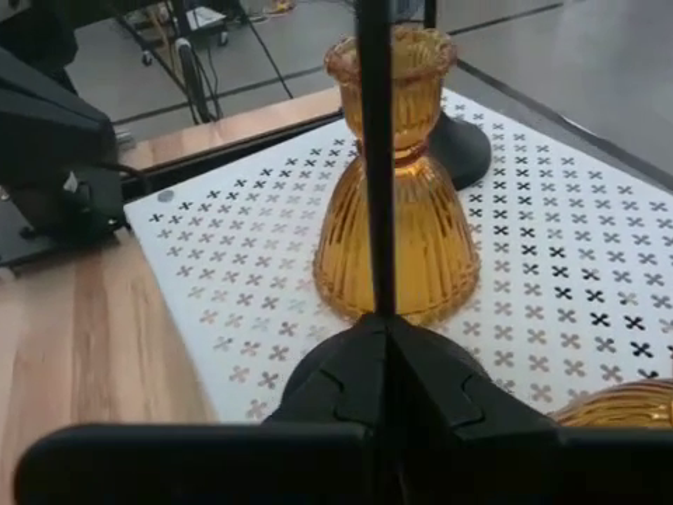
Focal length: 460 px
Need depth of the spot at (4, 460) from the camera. around 29.4 cm
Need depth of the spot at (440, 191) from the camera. around 15.8 cm
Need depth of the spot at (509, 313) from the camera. around 16.9 cm
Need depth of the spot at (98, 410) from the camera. around 31.4 cm
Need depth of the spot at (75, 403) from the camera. around 32.0 cm
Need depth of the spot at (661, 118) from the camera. around 210.2 cm
